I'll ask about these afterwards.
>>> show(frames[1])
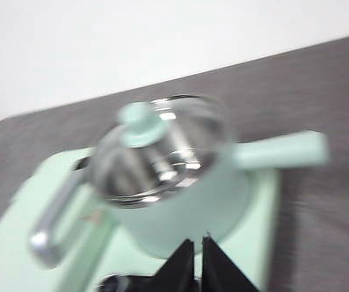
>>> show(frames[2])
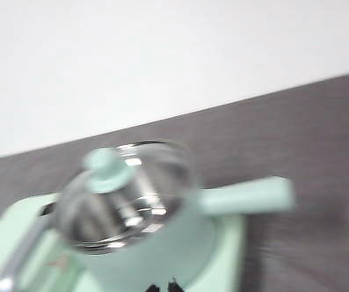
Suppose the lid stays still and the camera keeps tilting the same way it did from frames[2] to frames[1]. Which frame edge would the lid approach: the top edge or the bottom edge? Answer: the top edge
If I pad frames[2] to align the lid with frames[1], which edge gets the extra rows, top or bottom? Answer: bottom
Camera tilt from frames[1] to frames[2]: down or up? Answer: up
